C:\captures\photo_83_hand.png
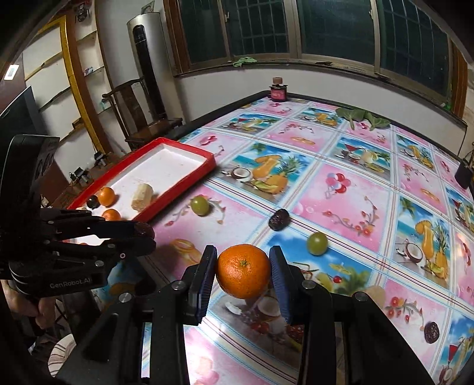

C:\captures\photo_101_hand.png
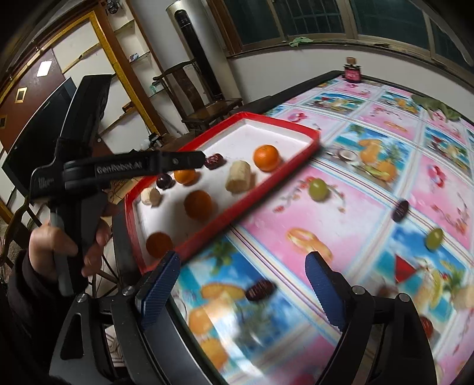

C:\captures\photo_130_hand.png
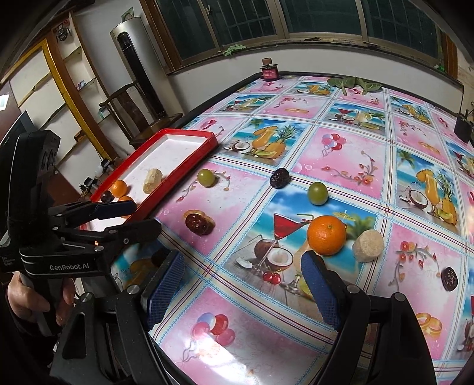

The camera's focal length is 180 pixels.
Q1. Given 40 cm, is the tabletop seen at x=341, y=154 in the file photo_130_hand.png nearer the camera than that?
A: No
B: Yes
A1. B

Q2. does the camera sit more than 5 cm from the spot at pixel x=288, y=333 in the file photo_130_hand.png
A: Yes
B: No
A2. A

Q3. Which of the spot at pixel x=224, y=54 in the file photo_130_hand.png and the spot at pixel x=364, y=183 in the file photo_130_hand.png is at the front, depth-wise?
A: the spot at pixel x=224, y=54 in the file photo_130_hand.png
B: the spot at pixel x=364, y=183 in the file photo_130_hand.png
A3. B

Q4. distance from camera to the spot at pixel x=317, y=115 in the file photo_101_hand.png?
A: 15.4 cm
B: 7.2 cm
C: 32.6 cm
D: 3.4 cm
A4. C

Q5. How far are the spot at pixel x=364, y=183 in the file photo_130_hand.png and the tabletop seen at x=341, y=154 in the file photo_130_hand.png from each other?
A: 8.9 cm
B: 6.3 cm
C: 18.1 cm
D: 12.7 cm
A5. B

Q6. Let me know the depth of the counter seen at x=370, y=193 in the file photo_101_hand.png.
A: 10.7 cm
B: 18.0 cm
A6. B

